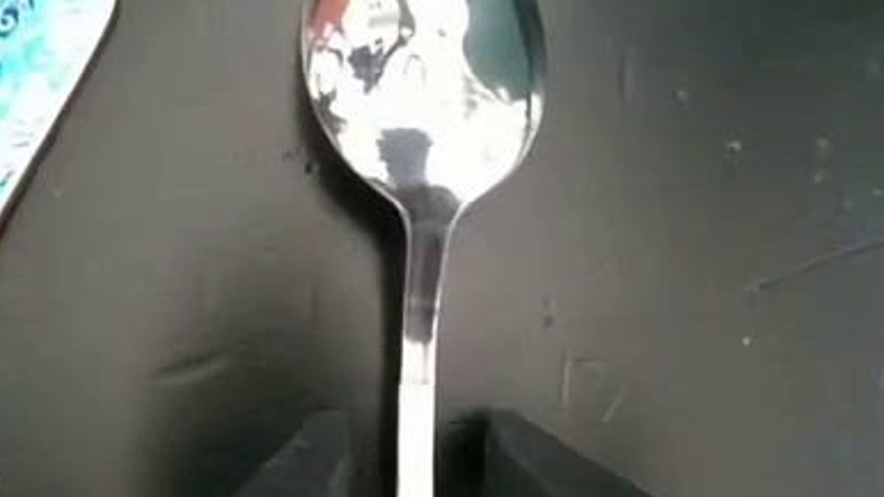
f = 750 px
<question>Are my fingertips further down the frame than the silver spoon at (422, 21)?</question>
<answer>yes</answer>
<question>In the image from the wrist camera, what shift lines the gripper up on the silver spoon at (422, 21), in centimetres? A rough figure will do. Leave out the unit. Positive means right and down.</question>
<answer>[+0, -6]</answer>
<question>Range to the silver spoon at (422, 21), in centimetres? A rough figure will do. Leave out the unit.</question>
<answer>10</answer>
